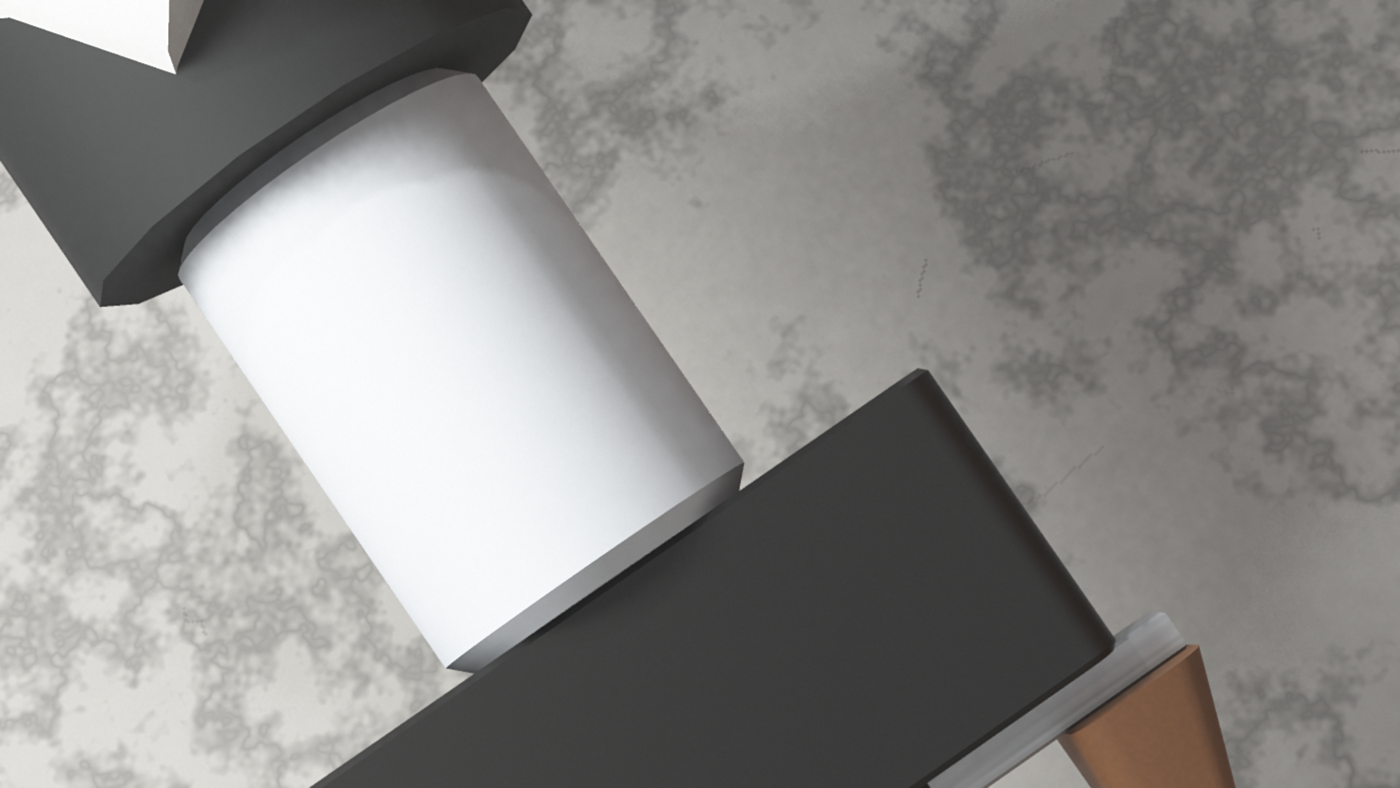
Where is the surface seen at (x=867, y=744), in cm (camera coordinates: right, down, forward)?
(2.2, 4.5, 42.1)

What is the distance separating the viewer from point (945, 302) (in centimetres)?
59.3

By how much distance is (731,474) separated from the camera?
43.1 centimetres

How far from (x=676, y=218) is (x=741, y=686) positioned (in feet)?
0.650

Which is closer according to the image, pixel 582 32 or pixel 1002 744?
pixel 1002 744

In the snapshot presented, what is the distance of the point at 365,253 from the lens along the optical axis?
41.8 centimetres

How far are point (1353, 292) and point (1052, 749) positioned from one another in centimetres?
9.8

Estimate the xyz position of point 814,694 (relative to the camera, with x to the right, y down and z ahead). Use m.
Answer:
(0.015, 0.039, 0.422)

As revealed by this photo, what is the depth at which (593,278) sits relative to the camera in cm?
43.0

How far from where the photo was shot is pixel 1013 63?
1.985 ft

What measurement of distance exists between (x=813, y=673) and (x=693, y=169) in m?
0.203

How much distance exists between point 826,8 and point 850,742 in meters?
0.226

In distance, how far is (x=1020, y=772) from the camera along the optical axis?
1.851ft

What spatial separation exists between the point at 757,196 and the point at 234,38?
0.683ft

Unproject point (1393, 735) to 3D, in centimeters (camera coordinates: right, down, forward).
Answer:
(11.8, 5.8, 55.6)

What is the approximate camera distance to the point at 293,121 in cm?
41.0

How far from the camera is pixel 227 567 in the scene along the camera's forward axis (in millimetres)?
600

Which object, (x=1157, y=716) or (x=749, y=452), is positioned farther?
(x=749, y=452)

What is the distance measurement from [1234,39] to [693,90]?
10.1 centimetres

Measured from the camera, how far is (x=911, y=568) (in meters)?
0.423
